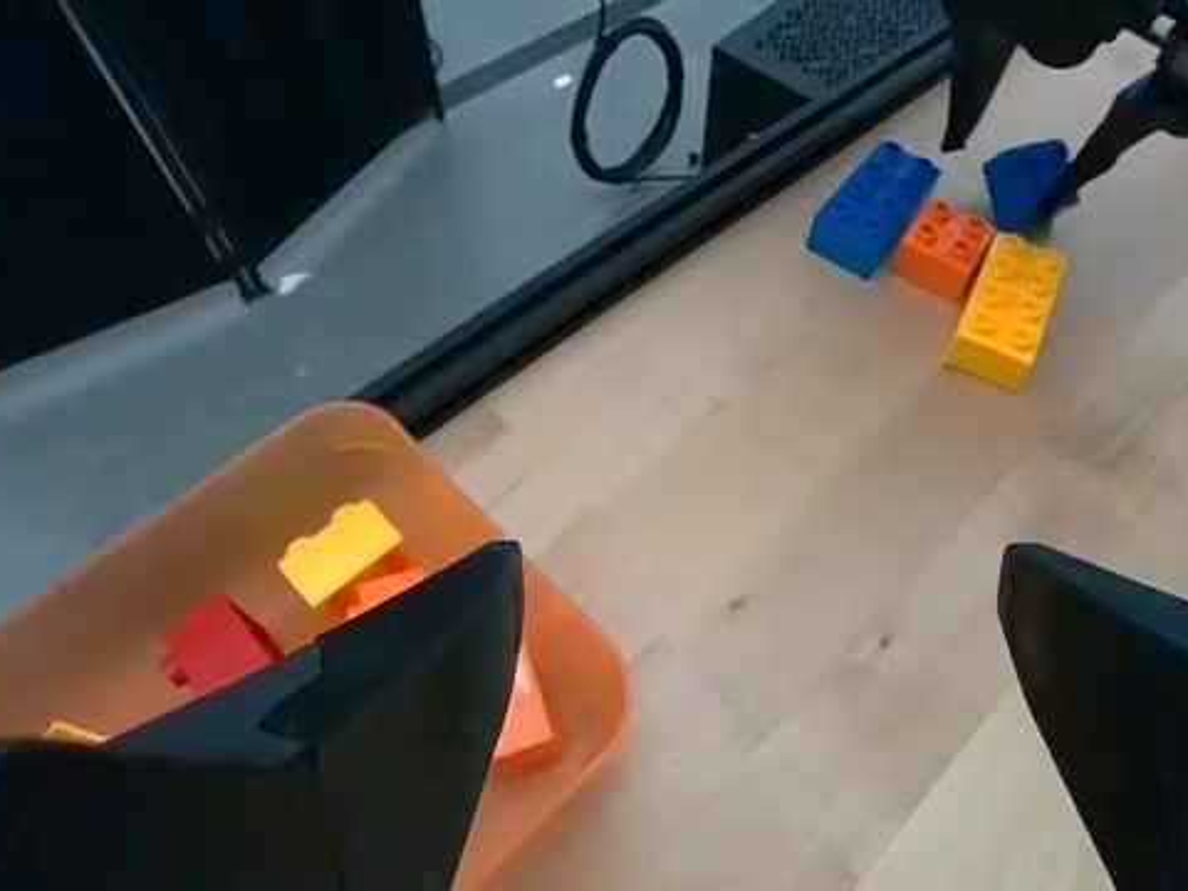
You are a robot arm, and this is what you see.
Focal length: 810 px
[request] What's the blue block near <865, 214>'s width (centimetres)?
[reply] I'd say 3.4 centimetres.
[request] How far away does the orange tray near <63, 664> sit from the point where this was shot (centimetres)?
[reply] Its depth is about 20.8 centimetres.
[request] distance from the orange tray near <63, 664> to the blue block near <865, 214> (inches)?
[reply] Estimated: 12.5 inches.
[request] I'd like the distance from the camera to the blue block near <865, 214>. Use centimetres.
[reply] Estimated at 34.2 centimetres.
